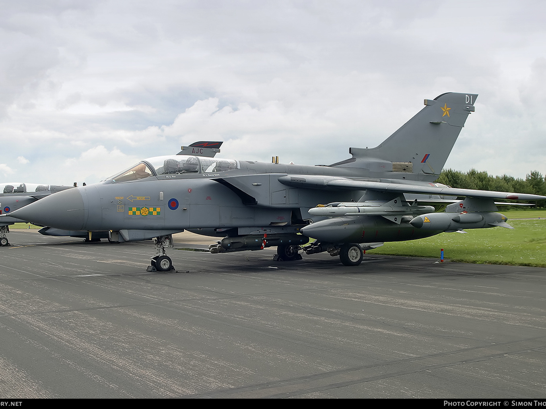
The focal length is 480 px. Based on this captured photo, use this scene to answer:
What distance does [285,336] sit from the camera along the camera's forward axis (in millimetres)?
5812

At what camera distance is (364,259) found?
16.3 meters

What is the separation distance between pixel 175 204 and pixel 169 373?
8160mm

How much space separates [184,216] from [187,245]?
11.3 meters

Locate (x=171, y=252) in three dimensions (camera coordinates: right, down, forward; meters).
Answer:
(-4.04, 1.93, 19.14)

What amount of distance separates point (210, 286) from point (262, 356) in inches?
206

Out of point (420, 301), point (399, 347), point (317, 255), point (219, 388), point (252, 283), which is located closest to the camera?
point (219, 388)

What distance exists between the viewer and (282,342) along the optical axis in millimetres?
5553

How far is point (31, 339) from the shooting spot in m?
5.62

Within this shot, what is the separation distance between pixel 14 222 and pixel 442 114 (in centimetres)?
2014

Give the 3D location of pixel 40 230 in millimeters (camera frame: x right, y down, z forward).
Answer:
(-12127, 1380, 24862)

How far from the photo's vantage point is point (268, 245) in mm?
13734

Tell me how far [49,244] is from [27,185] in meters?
3.31

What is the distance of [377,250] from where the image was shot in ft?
62.7

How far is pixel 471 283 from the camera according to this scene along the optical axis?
10253 millimetres

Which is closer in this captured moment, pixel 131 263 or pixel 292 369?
pixel 292 369

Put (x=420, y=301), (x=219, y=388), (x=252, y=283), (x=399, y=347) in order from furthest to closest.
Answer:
(x=252, y=283) → (x=420, y=301) → (x=399, y=347) → (x=219, y=388)

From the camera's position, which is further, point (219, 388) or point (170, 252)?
point (170, 252)

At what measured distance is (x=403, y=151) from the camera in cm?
1629

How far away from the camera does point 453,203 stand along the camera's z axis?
46.7 ft

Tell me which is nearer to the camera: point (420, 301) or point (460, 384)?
point (460, 384)

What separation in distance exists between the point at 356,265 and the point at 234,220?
395cm

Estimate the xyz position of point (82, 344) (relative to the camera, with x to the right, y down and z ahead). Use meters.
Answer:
(-2.16, 1.58, 5.41)
